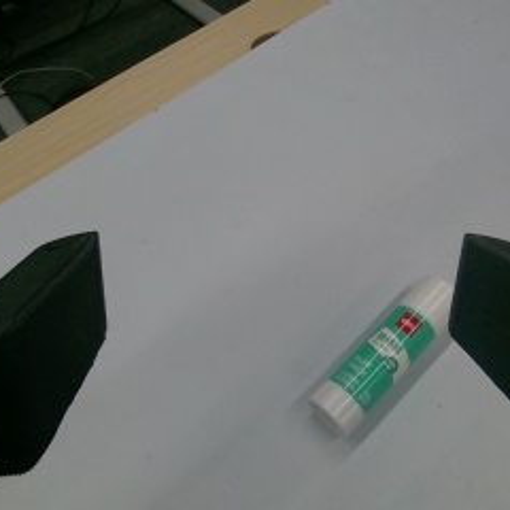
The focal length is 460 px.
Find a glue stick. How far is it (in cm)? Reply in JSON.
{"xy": [347, 396], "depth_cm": 21.9}
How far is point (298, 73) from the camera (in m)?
0.391
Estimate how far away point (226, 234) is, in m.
0.309
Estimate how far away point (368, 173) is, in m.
0.324
